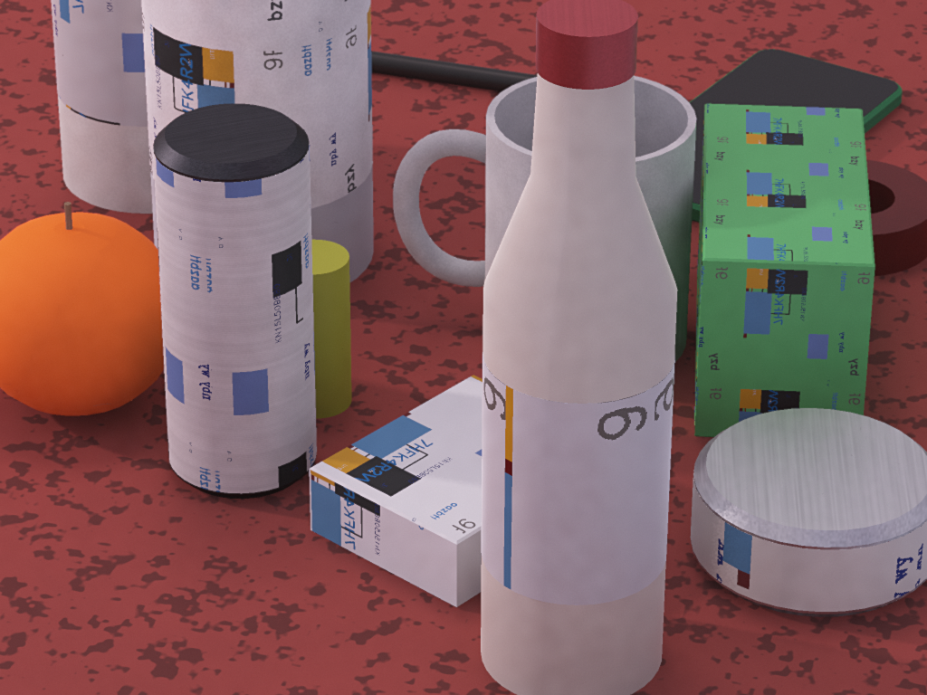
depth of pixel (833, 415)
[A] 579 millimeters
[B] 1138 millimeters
[B] 1138 millimeters
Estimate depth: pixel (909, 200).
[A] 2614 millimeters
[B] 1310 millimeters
[B] 1310 millimeters
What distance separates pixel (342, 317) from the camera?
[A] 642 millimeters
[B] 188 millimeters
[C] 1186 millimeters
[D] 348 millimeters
[C] 1186 millimeters
